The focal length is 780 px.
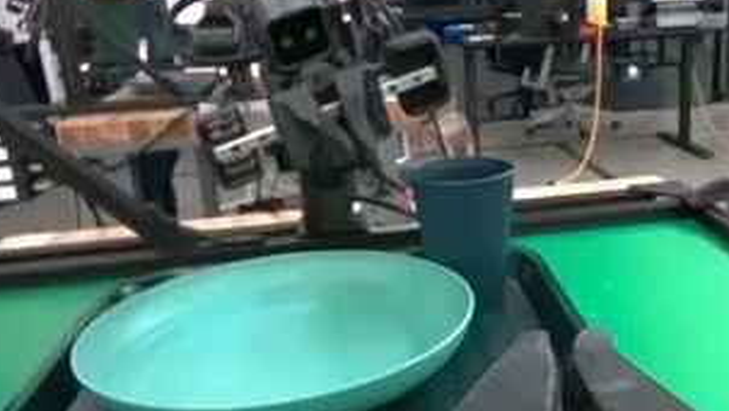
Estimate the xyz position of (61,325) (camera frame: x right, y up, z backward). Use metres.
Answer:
(-0.242, -0.098, -0.683)

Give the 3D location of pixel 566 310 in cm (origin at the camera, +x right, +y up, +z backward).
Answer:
(14.4, -7.5, -54.3)

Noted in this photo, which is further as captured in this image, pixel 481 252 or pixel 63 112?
pixel 63 112

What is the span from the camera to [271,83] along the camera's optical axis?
0.591 meters

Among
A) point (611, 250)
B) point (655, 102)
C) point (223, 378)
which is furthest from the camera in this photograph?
point (655, 102)

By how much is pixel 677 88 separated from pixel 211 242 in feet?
14.882

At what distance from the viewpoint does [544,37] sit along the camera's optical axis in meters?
4.031

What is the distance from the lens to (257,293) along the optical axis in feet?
2.038

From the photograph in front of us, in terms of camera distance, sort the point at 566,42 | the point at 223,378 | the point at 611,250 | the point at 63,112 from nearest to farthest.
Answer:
the point at 223,378 → the point at 611,250 → the point at 63,112 → the point at 566,42

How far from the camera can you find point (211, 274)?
624mm

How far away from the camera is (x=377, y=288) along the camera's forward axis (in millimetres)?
600

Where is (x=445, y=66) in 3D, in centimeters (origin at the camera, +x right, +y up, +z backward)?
(6.3, 10.5, -59.9)

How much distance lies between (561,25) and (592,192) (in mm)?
3359

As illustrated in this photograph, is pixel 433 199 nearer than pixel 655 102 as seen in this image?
Yes

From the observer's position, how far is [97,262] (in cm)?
80.7

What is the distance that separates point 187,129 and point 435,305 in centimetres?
138.4

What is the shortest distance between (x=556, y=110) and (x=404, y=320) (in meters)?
4.169

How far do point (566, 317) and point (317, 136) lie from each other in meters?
0.215

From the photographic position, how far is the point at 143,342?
55.5cm

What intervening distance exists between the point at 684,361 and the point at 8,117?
63.6 centimetres

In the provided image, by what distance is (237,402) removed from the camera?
0.498m

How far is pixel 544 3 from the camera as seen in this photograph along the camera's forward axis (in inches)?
157.45

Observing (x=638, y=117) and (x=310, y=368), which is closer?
(x=310, y=368)
